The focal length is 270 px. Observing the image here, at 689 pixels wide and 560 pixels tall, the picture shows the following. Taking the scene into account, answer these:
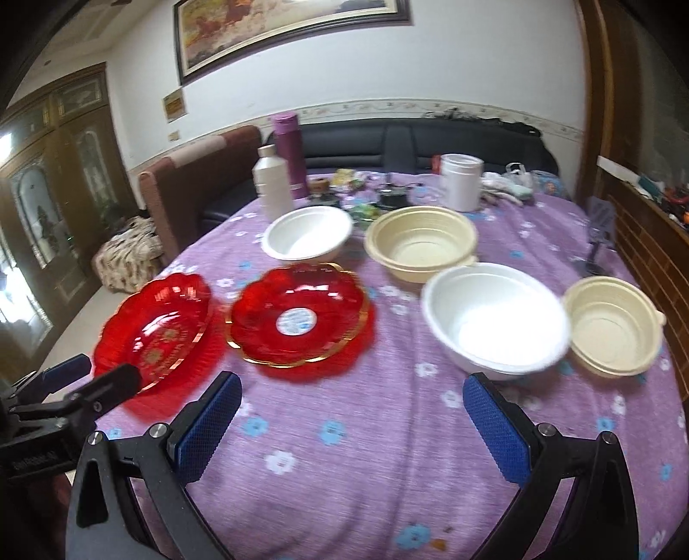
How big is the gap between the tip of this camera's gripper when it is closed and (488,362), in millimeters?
113

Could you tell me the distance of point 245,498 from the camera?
0.517 feet

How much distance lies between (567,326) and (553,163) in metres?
1.56

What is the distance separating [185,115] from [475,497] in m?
2.82

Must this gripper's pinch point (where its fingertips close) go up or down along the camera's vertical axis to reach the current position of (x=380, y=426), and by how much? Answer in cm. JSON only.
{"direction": "down", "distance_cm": 7.4}

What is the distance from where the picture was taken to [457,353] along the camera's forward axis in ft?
0.64

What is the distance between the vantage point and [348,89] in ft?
4.40

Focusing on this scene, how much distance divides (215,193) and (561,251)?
1.68 metres

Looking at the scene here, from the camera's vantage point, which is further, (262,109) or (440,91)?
(262,109)

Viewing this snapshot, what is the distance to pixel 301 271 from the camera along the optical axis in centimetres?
34.3

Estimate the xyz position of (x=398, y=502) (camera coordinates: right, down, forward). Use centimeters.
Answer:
(3.5, 15.6, 15.4)

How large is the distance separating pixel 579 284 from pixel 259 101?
213.1 centimetres

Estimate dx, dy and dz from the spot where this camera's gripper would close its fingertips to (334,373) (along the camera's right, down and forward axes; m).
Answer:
(-0.018, 0.038, 0.123)

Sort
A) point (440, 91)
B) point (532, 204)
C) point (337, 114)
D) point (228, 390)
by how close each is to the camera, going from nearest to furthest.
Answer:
point (228, 390), point (532, 204), point (440, 91), point (337, 114)

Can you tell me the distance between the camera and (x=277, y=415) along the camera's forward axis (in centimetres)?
22.0

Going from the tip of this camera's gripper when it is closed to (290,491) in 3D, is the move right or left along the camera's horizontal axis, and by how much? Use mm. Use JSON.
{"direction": "left", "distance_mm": 49}

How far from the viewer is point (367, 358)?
0.26m

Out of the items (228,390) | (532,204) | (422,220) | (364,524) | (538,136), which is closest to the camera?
(228,390)

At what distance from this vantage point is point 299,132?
52.9 centimetres

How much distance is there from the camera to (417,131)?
4.128ft

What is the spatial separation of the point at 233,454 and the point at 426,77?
6.130 ft

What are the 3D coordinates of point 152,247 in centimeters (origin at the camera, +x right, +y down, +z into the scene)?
(-118.1, -29.5, 123.5)

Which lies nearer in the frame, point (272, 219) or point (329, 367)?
point (329, 367)

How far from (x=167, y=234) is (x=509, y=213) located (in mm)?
1530

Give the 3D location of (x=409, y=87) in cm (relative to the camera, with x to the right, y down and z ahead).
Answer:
(36.0, -130.1, 124.3)

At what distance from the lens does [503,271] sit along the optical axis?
10.51 inches

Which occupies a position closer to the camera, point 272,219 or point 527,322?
point 527,322
